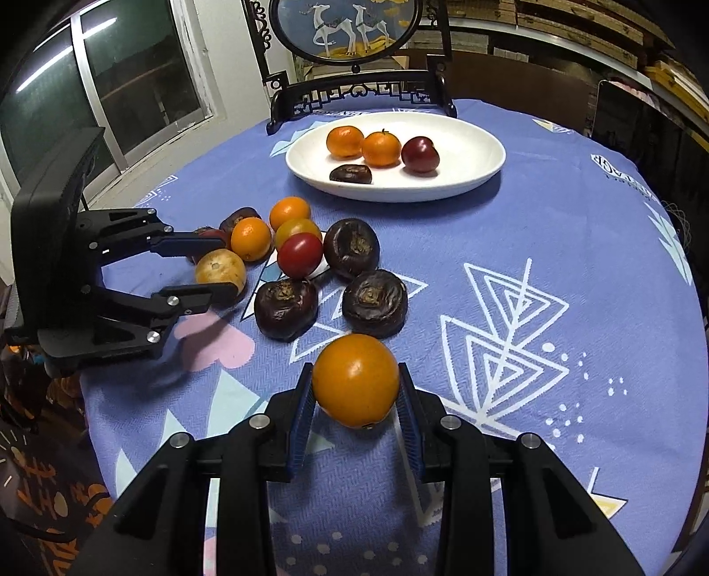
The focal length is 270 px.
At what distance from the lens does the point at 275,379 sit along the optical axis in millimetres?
154

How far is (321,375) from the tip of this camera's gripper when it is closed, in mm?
34

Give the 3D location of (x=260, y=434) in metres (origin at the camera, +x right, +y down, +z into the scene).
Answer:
(-0.028, 0.039, 0.069)

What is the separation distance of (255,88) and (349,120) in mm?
1284

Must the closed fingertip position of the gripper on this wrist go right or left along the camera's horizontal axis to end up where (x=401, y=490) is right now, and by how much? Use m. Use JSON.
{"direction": "right", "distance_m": 0.020}

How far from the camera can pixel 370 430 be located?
0.421 ft

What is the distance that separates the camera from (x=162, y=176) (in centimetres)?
96.6

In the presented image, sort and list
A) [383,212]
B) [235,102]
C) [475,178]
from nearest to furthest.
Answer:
1. [475,178]
2. [383,212]
3. [235,102]

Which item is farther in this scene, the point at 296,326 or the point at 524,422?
the point at 296,326

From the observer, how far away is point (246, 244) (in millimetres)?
203

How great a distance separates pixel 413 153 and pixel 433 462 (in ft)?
0.861

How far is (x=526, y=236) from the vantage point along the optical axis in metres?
0.199

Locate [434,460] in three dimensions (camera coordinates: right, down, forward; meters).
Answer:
(0.021, 0.043, 0.062)

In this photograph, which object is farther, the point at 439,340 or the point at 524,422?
the point at 439,340

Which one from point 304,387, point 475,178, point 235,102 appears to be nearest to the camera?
point 304,387

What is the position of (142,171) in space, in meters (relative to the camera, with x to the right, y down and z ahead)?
(-0.997, -0.604, 0.864)

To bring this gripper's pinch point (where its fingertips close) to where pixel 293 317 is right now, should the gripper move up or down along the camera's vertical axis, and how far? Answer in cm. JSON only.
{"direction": "up", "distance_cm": 2.7}

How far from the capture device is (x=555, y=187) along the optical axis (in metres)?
0.240

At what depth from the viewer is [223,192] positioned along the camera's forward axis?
0.324m

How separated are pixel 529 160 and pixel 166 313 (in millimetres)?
430

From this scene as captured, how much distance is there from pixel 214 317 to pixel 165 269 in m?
0.120

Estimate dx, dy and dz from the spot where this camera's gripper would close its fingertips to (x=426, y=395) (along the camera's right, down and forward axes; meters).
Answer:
(0.023, -0.003, -0.039)

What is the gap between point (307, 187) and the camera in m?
0.288

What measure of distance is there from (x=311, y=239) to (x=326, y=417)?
0.107 m

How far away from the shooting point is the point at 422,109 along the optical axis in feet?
1.542

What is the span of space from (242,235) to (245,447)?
7.05 inches

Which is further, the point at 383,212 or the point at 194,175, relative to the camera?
the point at 194,175
